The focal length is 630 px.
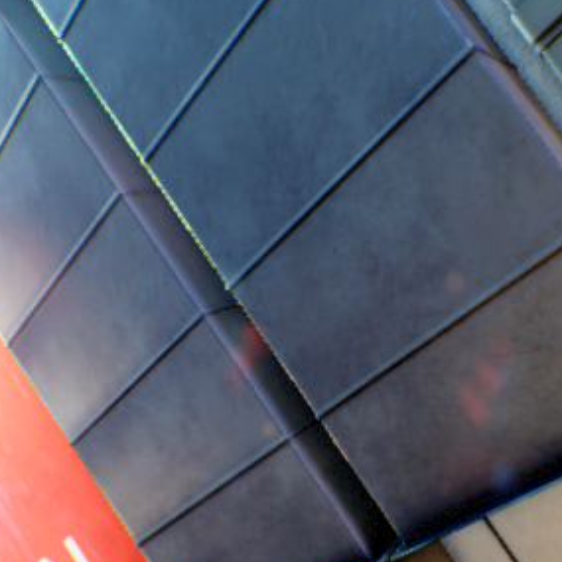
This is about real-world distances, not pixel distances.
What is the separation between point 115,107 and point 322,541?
62.4 inches

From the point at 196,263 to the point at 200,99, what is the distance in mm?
555

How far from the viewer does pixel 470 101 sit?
1562 millimetres

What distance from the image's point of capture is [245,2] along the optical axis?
1.88 metres

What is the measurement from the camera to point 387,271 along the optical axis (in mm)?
1752

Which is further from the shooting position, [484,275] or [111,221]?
[111,221]

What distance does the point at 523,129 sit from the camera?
1.50 meters

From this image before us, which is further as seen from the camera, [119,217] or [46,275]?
[46,275]

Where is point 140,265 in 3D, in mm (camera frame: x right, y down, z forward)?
(-473, -39, 2281)

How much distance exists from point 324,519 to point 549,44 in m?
1.57

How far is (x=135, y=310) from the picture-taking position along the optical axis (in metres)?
2.34

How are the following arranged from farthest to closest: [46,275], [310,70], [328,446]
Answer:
[46,275]
[328,446]
[310,70]

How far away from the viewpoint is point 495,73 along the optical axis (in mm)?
1565

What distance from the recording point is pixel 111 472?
8.47 feet

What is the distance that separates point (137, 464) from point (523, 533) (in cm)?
150

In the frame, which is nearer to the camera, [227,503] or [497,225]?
[497,225]

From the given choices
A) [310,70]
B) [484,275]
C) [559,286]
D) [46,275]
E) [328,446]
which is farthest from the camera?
[46,275]

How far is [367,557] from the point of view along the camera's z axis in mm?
1938

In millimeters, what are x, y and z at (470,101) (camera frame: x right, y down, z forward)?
(466, -426, 1562)

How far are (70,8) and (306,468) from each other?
1.67 meters

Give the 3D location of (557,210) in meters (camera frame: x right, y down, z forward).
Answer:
(0.66, -0.16, 1.48)

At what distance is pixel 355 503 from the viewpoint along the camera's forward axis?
2050 millimetres

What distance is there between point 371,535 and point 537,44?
1560mm
